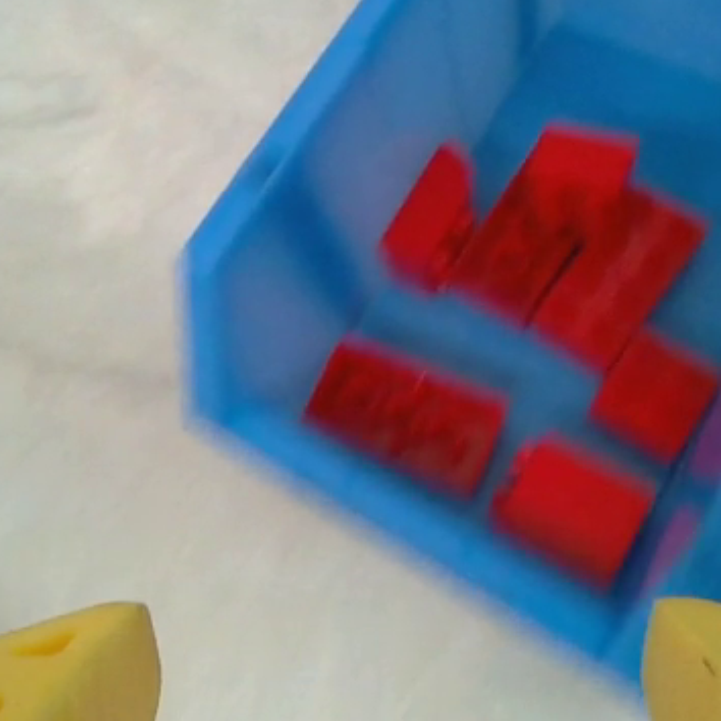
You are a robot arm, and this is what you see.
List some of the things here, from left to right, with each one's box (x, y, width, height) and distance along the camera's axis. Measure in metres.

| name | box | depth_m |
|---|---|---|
| red toy brick | [306, 340, 201, 155] | 0.271 |
| red toy brick | [381, 145, 94, 146] | 0.286 |
| red toy brick | [450, 179, 128, 145] | 0.287 |
| red toy brick | [491, 438, 163, 151] | 0.246 |
| red toy brick | [517, 124, 120, 116] | 0.258 |
| red toy brick | [534, 187, 173, 184] | 0.279 |
| red toy brick | [591, 330, 128, 132] | 0.264 |

